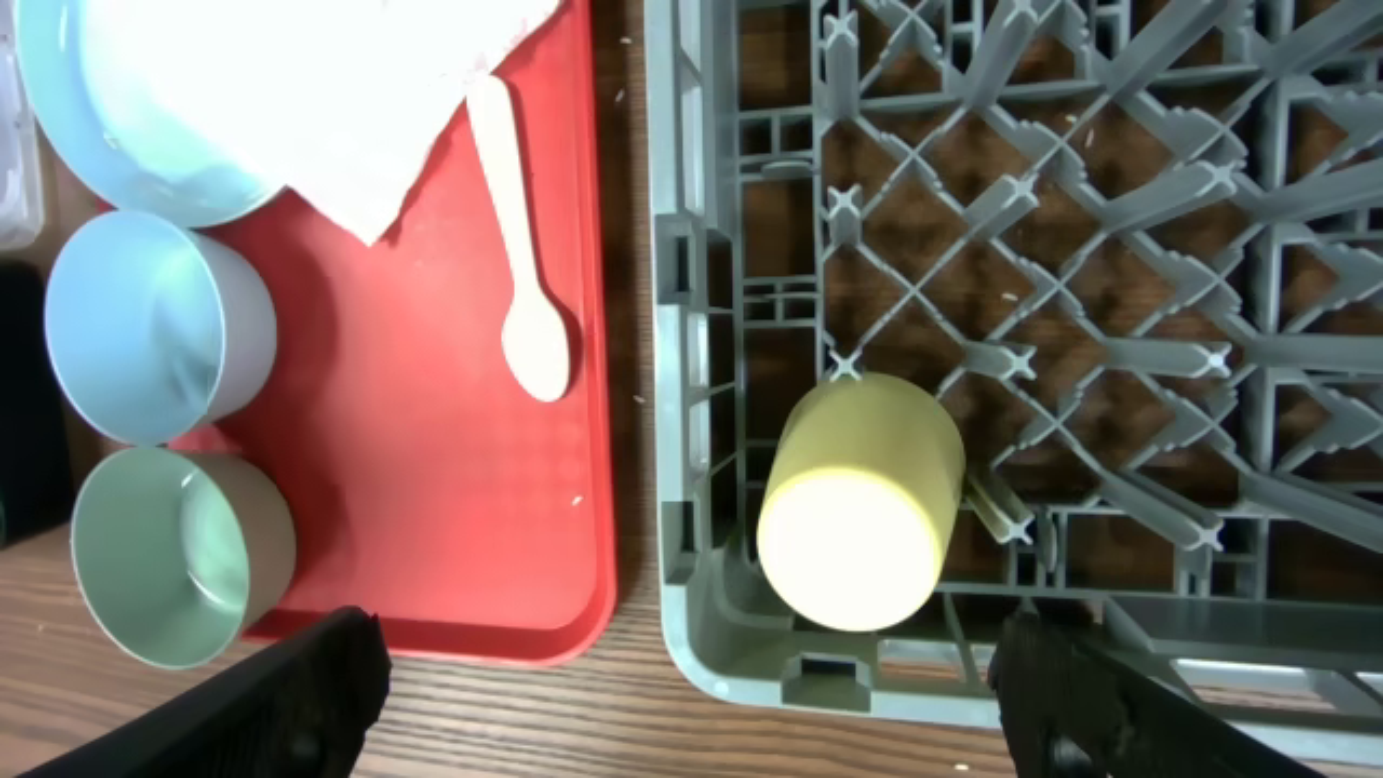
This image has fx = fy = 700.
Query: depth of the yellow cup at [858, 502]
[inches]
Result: ~8.3 in
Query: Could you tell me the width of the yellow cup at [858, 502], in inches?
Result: ~2.4 in
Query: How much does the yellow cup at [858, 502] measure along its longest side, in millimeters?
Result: ~88 mm
